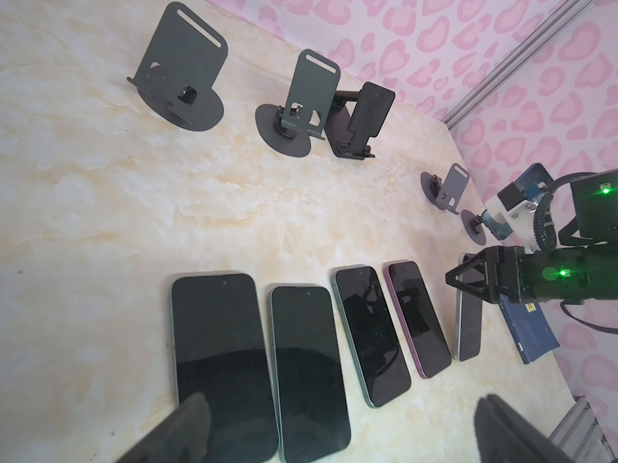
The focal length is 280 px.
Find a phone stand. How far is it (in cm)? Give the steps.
Position in the image: (185, 54)
Edges: (163, 117), (212, 29)
Size in the image = sqrt((212 - 163)^2 + (117 - 29)^2) = 101 px
Physical size ≈ 9.9 cm
Depth = focal length * physical size / size in the image = 280 * 9.9 / 101 = 27.4 cm
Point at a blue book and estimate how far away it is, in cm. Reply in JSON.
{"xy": [530, 329], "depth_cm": 57.0}
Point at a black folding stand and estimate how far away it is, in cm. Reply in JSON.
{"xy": [350, 131], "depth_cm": 42.2}
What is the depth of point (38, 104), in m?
0.235
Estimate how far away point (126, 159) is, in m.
0.259
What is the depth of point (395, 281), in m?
0.393
